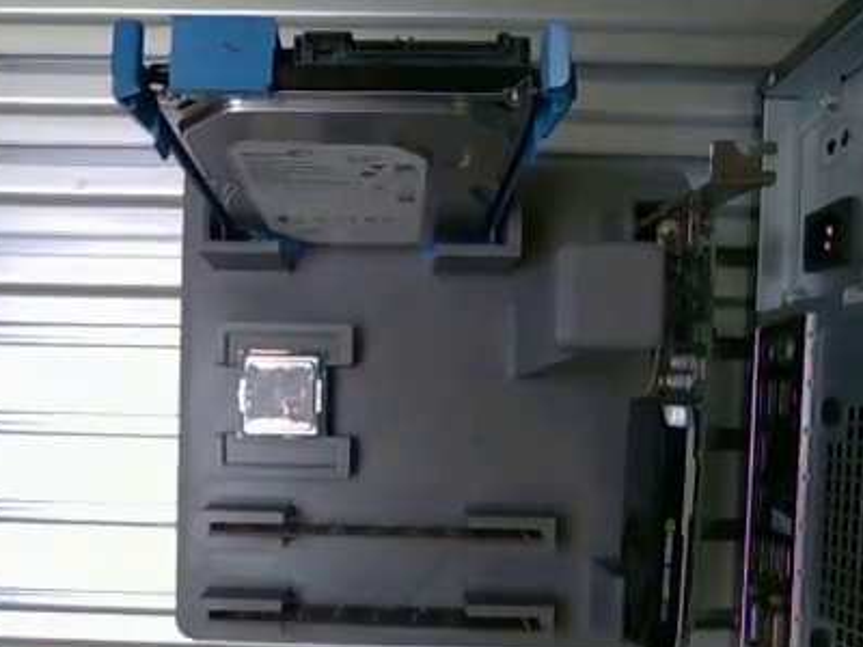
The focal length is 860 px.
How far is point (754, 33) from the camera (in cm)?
36.5
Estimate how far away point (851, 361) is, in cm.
28.5
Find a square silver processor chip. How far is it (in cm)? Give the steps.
Location: (281, 382)
Endpoints: (238, 393), (322, 393)
Span in pixels = 322 - 238 = 84 px
Real span ≈ 3.5 cm
Depth = focal length * real span / span in pixels = 860 * 3.5 / 84 = 35.8 cm
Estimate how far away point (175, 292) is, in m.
0.372
